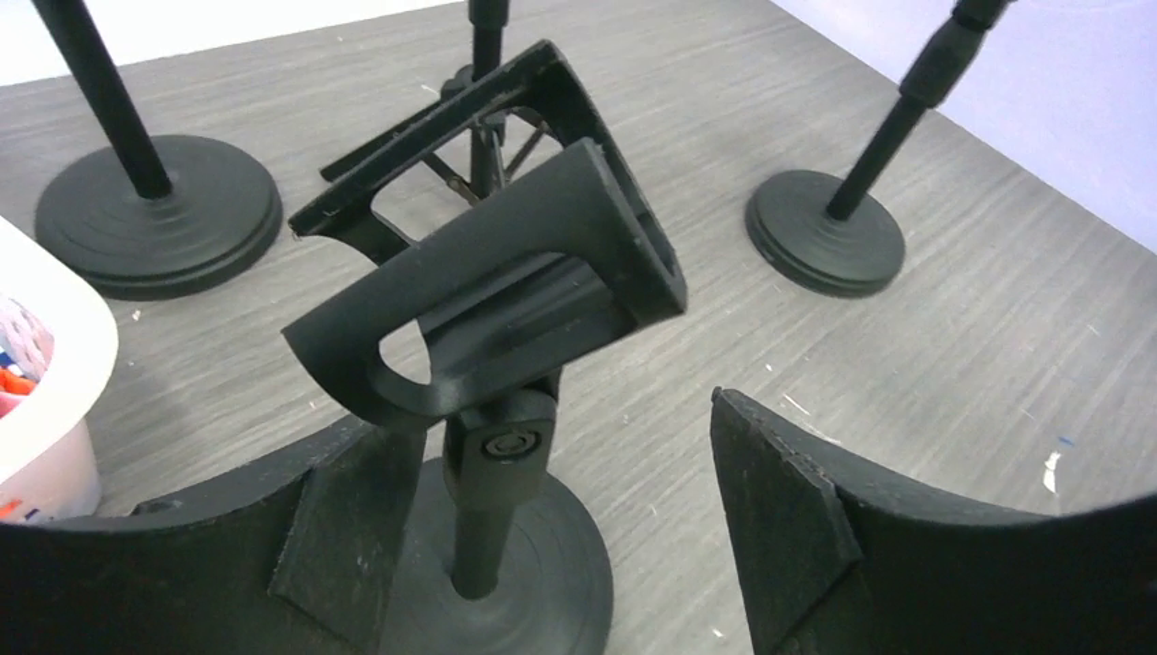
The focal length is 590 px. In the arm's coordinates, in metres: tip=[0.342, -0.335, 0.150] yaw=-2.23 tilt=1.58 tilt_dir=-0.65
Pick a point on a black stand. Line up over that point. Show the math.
Black stand: at (158, 212)
Spot straight below the gripper: (524, 563)
Offset right in the image ~ -0.199 m
Offset up in the image ~ 0.154 m
Image right, in the arm's axes = (cos(yaw), sin(yaw)) = (cos(-2.23), sin(-2.23)) = (-0.612, -0.790)
Image up, in the arm's axes = (-sin(yaw), cos(yaw)) = (0.790, -0.612)
Move = offset right * image right + offset up * image up = -0.199 * (-0.612, -0.790) + 0.154 * (0.790, -0.612) = (0.243, 0.063) m
Target = tip + move = (0.342, -0.335) + (0.243, 0.063) = (0.585, -0.272) m
Distance to move = sqrt(0.243**2 + 0.063**2) = 0.251 m
Lined up to begin with (within 0.02 m)? 0.251 >= 0.02, so no
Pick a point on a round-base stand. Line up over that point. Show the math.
Round-base stand: at (837, 255)
Spot straight below the gripper: (524, 563)
Offset right in the image ~ 0.185 m
Offset up in the image ~ 0.197 m
Image right, in the arm's axes = (cos(yaw), sin(yaw)) = (cos(-2.23), sin(-2.23)) = (-0.612, -0.790)
Image up, in the arm's axes = (-sin(yaw), cos(yaw)) = (0.790, -0.612)
Move = offset right * image right + offset up * image up = 0.185 * (-0.612, -0.790) + 0.197 * (0.790, -0.612) = (0.042, -0.267) m
Target = tip + move = (0.342, -0.335) + (0.042, -0.267) = (0.384, -0.602) m
Distance to move = sqrt(0.042**2 + (-0.267)**2) = 0.270 m
Lined up to begin with (within 0.02 m)? 0.270 >= 0.02, so no
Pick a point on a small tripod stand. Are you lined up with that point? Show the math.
Small tripod stand: at (491, 173)
Spot straight below the gripper: (524, 563)
Offset right in the image ~ -0.035 m
Offset up in the image ~ 0.195 m
Image right, in the arm's axes = (cos(yaw), sin(yaw)) = (cos(-2.23), sin(-2.23)) = (-0.612, -0.790)
Image up, in the arm's axes = (-sin(yaw), cos(yaw)) = (0.790, -0.612)
Move = offset right * image right + offset up * image up = -0.035 * (-0.612, -0.790) + 0.195 * (0.790, -0.612) = (0.175, -0.092) m
Target = tip + move = (0.342, -0.335) + (0.175, -0.092) = (0.517, -0.427) m
Distance to move = sqrt(0.175**2 + (-0.092)**2) = 0.198 m
Lined up (within 0.02 m)? 0.198 >= 0.02, so no
